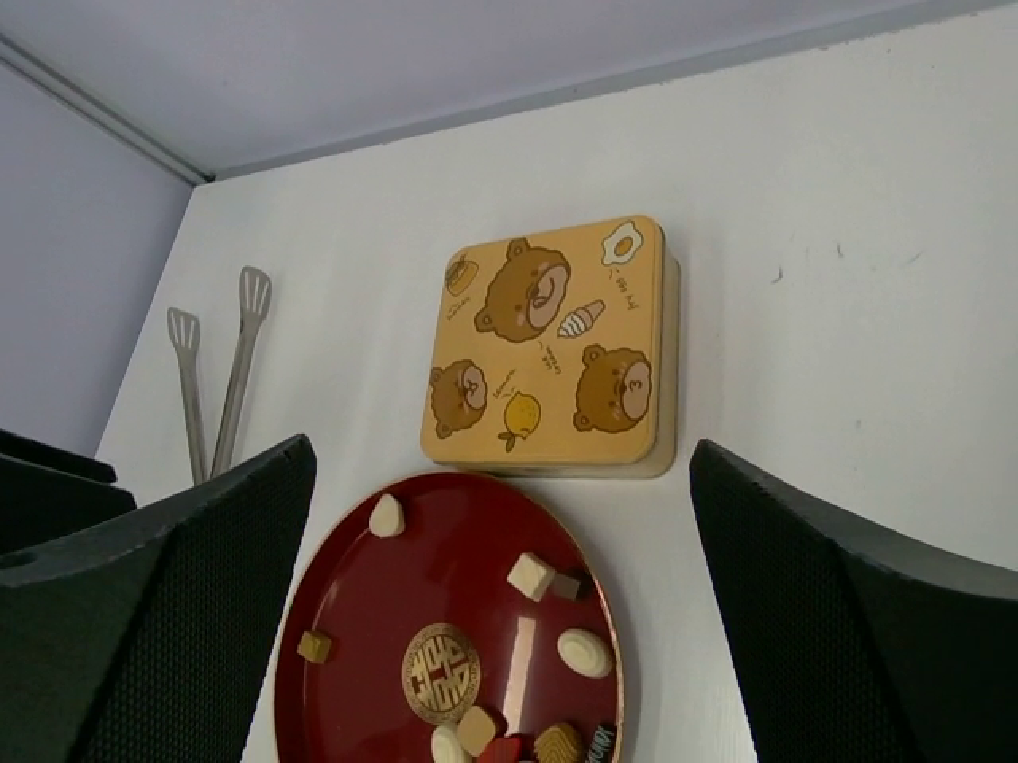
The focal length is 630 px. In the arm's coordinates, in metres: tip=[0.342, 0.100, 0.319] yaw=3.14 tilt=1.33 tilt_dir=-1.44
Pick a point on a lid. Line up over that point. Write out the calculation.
Lid: pixel (546, 361)
Spot straight below the gripper: (735, 584)
Error right in the image ≈ -0.098 m
Error up in the image ≈ 0.150 m
Image right, in the arm's axes = (cos(yaw), sin(yaw)) = (cos(3.14), sin(3.14)) = (-1.000, 0.002)
Image up, in the arm's axes = (-sin(yaw), cos(yaw)) = (-0.002, -1.000)
Move = error right * image right + error up * image up = -0.098 * (-1.000, 0.002) + 0.150 * (-0.002, -1.000) = (0.098, -0.150) m
Target = tip + move = (0.342, 0.100) + (0.098, -0.150) = (0.440, -0.050) m
Distance to move = sqrt(0.098^2 + (-0.150)^2) = 0.179 m
Lined up to begin with (within 0.02 m)? 0.179 >= 0.02, so no
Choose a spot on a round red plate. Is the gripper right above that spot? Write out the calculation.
Round red plate: pixel (373, 592)
Spot straight below the gripper: (735, 584)
Error right in the image ≈ -0.290 m
Error up in the image ≈ 0.007 m
Image right, in the arm's axes = (cos(yaw), sin(yaw)) = (cos(3.14), sin(3.14)) = (-1.000, 0.002)
Image up, in the arm's axes = (-sin(yaw), cos(yaw)) = (-0.002, -1.000)
Move = error right * image right + error up * image up = -0.290 * (-1.000, 0.002) + 0.007 * (-0.002, -1.000) = (0.290, -0.008) m
Target = tip + move = (0.342, 0.100) + (0.290, -0.008) = (0.632, 0.092) m
Distance to move = sqrt(0.290^2 + (-0.008)^2) = 0.290 m
Lined up (within 0.02 m)? 0.290 >= 0.02, so no
